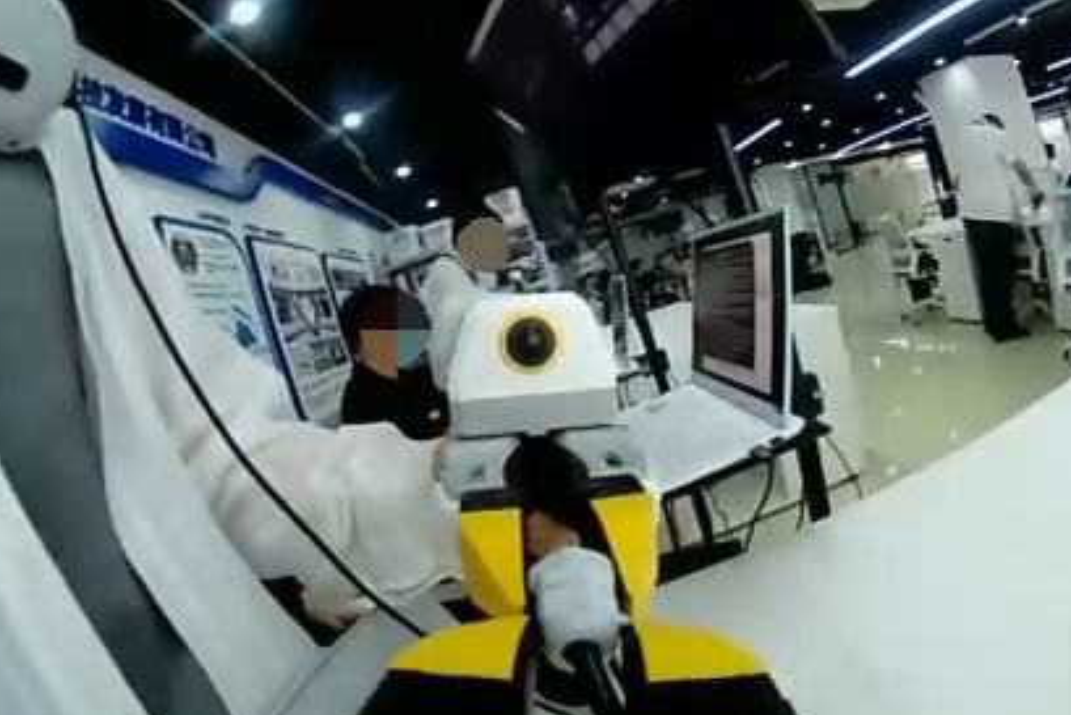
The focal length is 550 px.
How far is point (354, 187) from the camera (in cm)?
384.4
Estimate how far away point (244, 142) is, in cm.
257.0
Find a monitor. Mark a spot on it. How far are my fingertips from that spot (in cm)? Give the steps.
Where the fingertips would meet: pixel (603, 630), depth ~ 12.5 cm
Monitor: pixel (739, 263), depth ~ 68.5 cm
Forward = object depth - fingertip depth = 68.5 - 12.5 = 56.0 cm
Right of the fingertips ~ 19.3 cm
Down from the fingertips ~ -21.0 cm
Straight-line distance = sqrt(forward**2 + right**2 + down**2) = sqrt(56.0**2 + 19.3**2 + (-21.0)**2) = 62.8 cm
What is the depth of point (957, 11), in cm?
314.8
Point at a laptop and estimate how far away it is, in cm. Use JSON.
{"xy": [700, 428], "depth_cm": 70.3}
